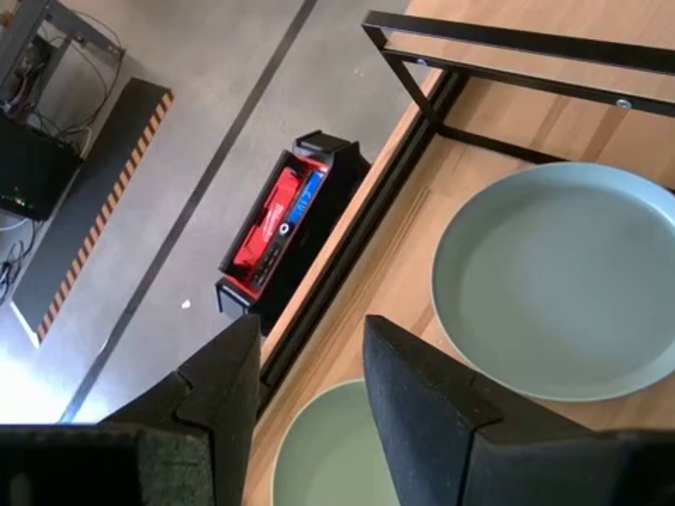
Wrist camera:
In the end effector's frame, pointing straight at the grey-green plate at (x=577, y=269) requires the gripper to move down.
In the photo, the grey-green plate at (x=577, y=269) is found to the right of the gripper.
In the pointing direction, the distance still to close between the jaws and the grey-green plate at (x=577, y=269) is 23.8 centimeters.
